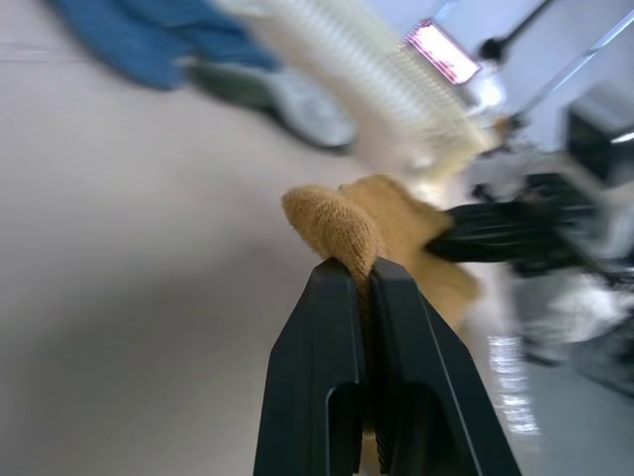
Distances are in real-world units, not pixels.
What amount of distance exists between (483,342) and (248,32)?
1.234 ft

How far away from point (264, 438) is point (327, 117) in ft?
1.18

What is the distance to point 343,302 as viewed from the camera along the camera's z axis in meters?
0.07

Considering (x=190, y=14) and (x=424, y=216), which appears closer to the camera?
(x=424, y=216)

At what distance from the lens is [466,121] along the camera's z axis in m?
0.38

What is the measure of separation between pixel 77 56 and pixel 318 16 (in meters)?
0.23

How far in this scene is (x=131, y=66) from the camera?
0.839 feet

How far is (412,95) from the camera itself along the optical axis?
38.8 centimetres

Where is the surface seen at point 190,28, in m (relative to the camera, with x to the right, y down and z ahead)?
(-0.109, -0.185, 0.334)

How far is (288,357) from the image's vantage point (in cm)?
6.3

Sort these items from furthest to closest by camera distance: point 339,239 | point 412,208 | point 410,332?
point 412,208
point 339,239
point 410,332

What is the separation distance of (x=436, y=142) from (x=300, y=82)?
0.15 metres

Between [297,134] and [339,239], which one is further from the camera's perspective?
[297,134]

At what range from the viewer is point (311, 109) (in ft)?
1.21

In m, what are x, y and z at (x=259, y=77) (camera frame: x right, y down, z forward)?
(-0.050, -0.143, 0.338)

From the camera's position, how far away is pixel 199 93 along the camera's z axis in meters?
0.31

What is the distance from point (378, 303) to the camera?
0.07 metres

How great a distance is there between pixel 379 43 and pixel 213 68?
0.534ft

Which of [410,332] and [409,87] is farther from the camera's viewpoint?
[409,87]

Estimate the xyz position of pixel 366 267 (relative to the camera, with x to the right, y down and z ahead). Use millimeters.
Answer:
(10, 5, 81)

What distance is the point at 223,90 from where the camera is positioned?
32.2 cm

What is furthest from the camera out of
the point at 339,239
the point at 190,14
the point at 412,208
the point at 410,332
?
the point at 190,14

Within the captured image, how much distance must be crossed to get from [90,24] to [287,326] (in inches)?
11.37
